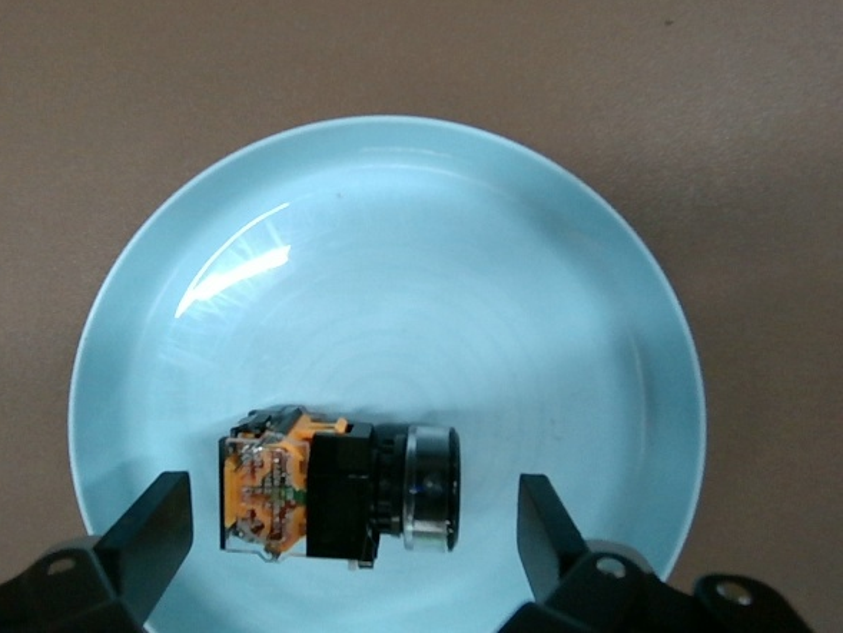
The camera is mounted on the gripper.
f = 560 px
### What move in the gripper's own frame would carry the fingertips to the blue plate @ (367,268)?
0.003 meters to the right, 0.070 meters up, 0.014 meters forward.

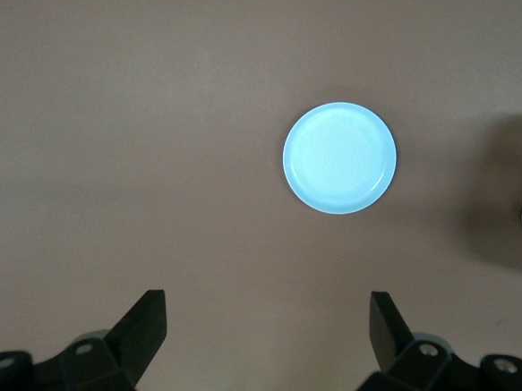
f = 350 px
### What move in the gripper's own frame would carry the fingertips to the blue plate @ (338,154)?
0.093 meters to the right, 0.068 meters up, 0.432 meters forward.

